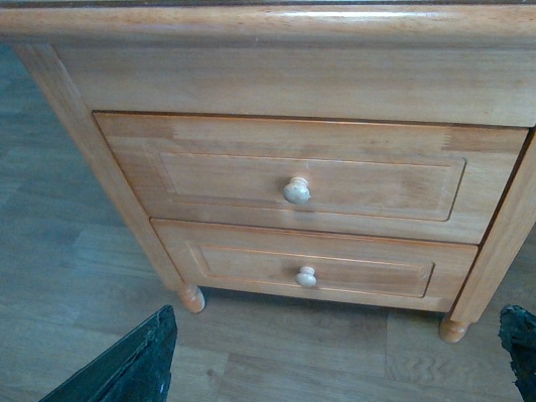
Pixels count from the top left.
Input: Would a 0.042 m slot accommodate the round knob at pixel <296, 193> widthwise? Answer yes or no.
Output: Yes
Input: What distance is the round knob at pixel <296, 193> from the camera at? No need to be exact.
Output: ~0.37 m
